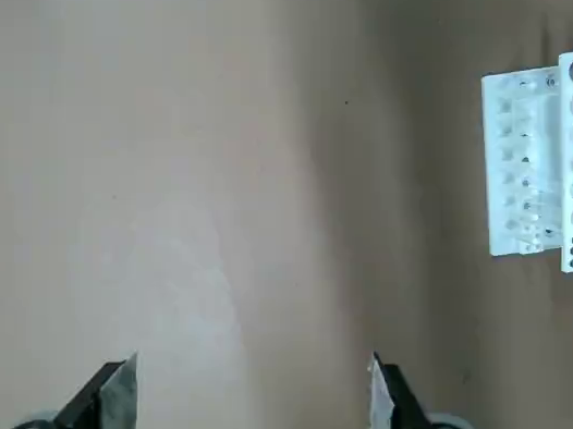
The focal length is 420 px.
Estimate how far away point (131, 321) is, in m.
0.544
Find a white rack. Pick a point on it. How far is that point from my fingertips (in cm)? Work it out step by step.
Where the fingertips would meet: pixel (255, 370), depth ≈ 15.6 cm
White rack: pixel (535, 112), depth ≈ 49.3 cm
Forward = object depth − fingertip depth = 49.3 − 15.6 = 33.7 cm
Right of the fingertips ≈ 31.1 cm
Down from the fingertips ≈ -19.3 cm
Distance = √(forward² + right² + down²) = √(33.7² + 31.1² + (-19.3)²) = 49.8 cm
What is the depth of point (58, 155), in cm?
50.6
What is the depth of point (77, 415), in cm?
10.7
